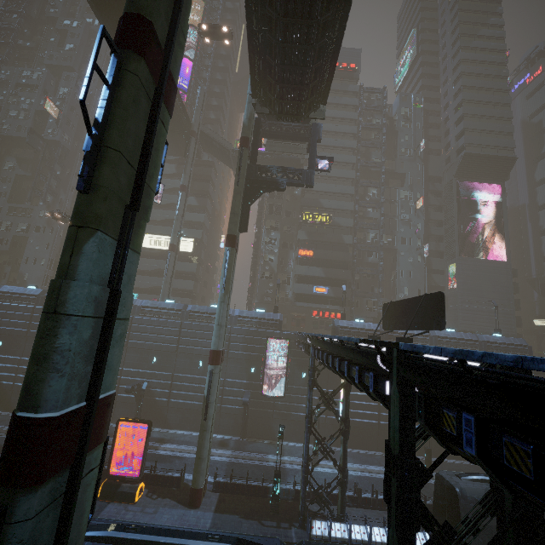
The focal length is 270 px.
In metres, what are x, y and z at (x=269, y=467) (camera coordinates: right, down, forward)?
(-0.27, 17.53, 24.55)

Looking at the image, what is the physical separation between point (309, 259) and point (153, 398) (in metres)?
29.2

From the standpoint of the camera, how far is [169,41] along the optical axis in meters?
7.65

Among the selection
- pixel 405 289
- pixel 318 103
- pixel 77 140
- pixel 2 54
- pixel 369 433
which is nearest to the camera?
pixel 318 103

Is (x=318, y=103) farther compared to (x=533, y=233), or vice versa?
(x=533, y=233)

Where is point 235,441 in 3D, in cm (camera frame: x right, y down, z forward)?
(-397, 1812, 2920)

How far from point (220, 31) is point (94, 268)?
139 ft

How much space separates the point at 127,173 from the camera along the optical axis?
6371 mm

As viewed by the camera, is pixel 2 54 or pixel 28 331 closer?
pixel 28 331

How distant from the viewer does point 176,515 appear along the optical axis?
17.3 meters

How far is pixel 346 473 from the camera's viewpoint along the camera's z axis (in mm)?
17750

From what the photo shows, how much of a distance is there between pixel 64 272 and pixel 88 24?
83020mm

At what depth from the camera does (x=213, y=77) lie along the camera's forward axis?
177 feet

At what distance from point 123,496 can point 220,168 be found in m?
52.9

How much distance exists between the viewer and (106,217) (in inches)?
231

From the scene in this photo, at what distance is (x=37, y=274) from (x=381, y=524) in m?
59.6

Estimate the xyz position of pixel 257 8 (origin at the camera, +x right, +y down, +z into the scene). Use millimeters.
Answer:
(-828, -14644, 15141)

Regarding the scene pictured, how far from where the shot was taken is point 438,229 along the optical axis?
50.7m

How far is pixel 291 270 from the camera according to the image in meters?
47.2

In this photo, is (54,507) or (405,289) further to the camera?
(405,289)

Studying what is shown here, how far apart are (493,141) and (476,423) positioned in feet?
203

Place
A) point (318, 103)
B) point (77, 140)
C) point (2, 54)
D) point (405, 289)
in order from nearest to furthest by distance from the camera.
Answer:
point (318, 103) < point (405, 289) < point (77, 140) < point (2, 54)

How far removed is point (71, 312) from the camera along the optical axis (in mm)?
5215
